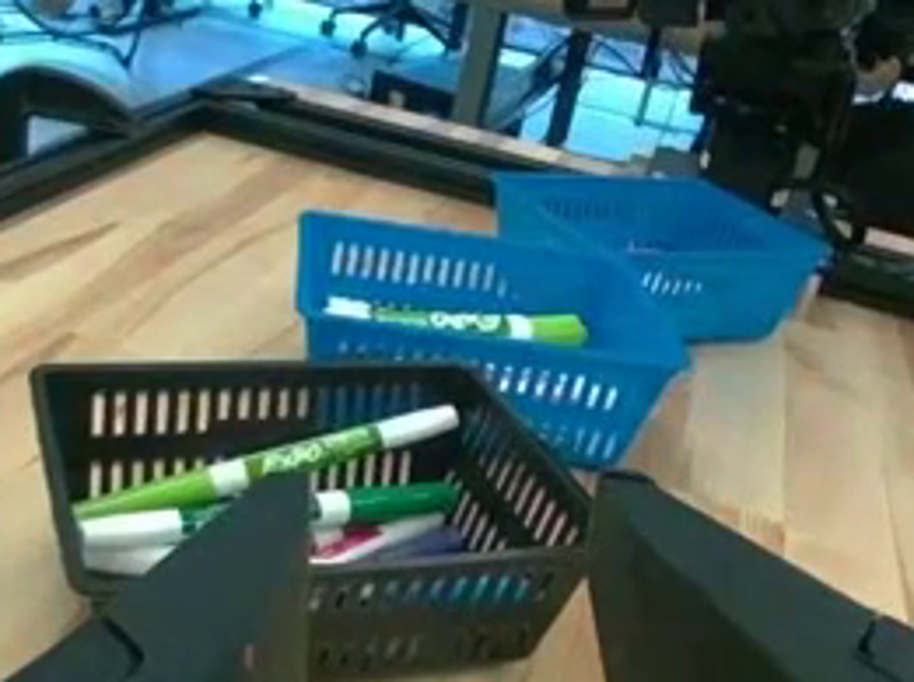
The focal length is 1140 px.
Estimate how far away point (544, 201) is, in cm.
64.1
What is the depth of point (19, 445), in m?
0.410
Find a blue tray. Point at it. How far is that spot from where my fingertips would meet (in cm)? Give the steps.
Where the fingertips would meet: pixel (459, 531), depth ~ 11.0 cm
Blue tray: pixel (583, 389), depth ~ 43.6 cm
Forward = object depth - fingertip depth = 43.6 - 11.0 = 32.6 cm
Right of the fingertips ~ 7.8 cm
Down from the fingertips ~ 0.3 cm
Total distance = sqrt(forward**2 + right**2 + down**2) = sqrt(32.6**2 + 7.8**2 + 0.3**2) = 33.5 cm
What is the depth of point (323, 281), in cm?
51.6
